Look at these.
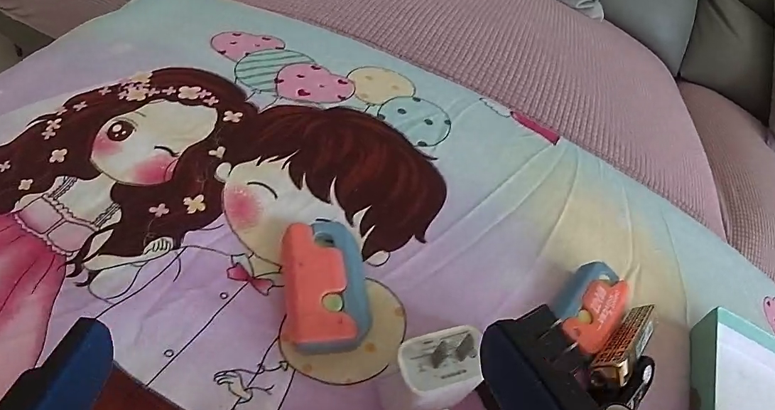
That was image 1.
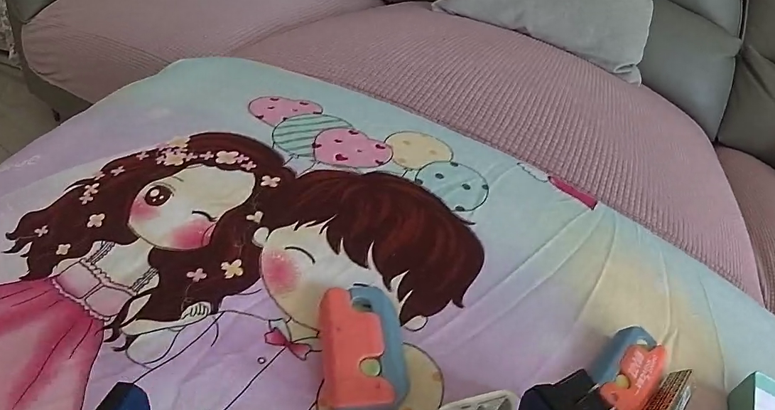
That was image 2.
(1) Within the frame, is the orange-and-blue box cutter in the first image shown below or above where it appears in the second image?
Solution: Above
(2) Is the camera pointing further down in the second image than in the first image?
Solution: No
